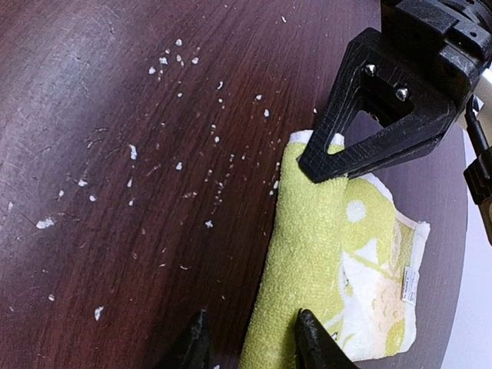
Output the position of the care label minus the position of the fingertips, along camera axes x right, y down, z forward, in m. (0.142, 0.029, 0.100)
